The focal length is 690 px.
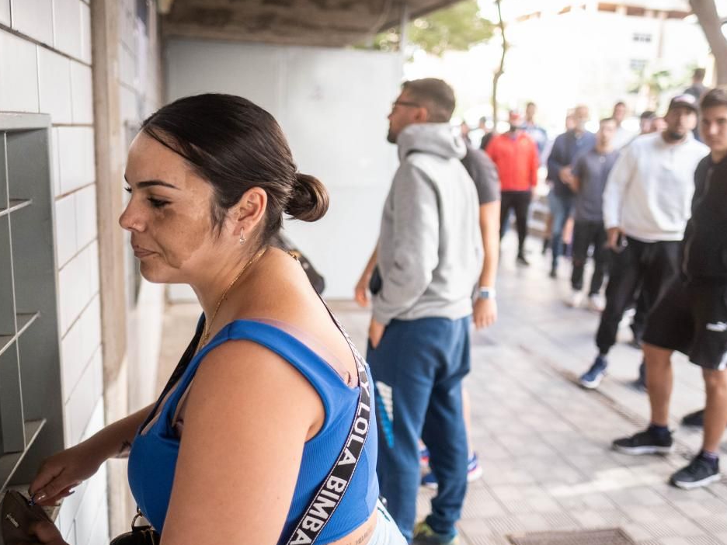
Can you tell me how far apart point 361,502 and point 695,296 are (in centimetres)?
309

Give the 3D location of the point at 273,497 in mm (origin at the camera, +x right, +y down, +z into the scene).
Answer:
(-128, 320, 978)

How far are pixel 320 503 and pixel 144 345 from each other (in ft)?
10.1

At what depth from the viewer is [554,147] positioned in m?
8.76

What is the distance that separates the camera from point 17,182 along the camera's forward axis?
147 cm

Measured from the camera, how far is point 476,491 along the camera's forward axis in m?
3.71

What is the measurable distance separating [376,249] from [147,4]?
232 centimetres

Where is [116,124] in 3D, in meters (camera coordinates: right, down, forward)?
(-0.79, -0.48, 2.20)

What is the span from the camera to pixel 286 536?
1132mm

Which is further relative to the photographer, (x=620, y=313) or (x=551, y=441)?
(x=620, y=313)

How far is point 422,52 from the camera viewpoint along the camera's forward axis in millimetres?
18739

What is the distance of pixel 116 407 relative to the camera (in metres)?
2.42

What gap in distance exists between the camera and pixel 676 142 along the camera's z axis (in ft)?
16.1

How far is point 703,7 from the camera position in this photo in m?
7.42

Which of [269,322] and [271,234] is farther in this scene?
[271,234]

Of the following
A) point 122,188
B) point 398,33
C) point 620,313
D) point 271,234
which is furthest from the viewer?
point 398,33

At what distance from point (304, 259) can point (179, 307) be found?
179 inches

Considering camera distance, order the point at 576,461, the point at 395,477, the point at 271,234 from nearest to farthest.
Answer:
1. the point at 271,234
2. the point at 395,477
3. the point at 576,461

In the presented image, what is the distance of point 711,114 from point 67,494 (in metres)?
3.52

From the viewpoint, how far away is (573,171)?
7.68 metres

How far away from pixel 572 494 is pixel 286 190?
9.98 feet

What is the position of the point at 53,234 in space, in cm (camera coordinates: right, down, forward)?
(-69, -8, 153)

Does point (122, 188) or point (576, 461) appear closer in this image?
point (122, 188)
